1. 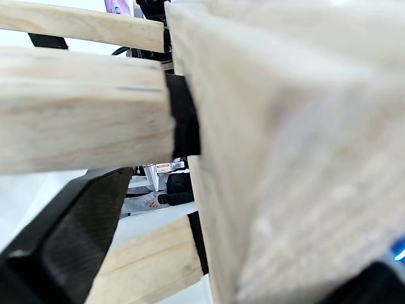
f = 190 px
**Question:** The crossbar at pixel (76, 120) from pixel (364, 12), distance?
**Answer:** Approximately 86 mm

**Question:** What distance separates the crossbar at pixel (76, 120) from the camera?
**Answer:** Approximately 48 mm

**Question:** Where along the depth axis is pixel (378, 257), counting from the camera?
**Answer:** Approximately 44 mm

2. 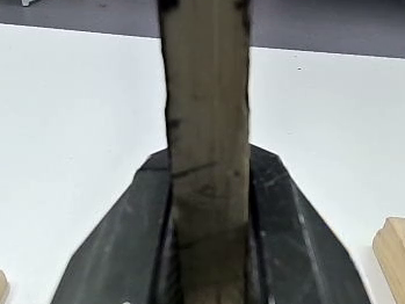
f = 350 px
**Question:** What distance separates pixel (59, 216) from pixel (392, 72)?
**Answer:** Approximately 445 mm

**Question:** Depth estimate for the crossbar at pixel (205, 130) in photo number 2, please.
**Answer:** Approximately 54 mm

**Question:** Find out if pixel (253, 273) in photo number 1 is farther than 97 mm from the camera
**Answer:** No

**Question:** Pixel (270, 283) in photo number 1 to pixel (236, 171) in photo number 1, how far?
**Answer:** Approximately 30 mm

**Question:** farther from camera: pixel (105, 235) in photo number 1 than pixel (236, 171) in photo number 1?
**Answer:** Yes

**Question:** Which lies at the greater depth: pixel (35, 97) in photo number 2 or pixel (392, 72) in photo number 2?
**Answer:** Pixel (392, 72) in photo number 2

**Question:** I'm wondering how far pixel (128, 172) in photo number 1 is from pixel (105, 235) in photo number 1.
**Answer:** Approximately 28 mm

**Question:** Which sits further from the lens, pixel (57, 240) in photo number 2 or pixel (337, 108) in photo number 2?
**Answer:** Pixel (337, 108) in photo number 2

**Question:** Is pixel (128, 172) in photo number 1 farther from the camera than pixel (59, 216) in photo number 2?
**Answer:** No

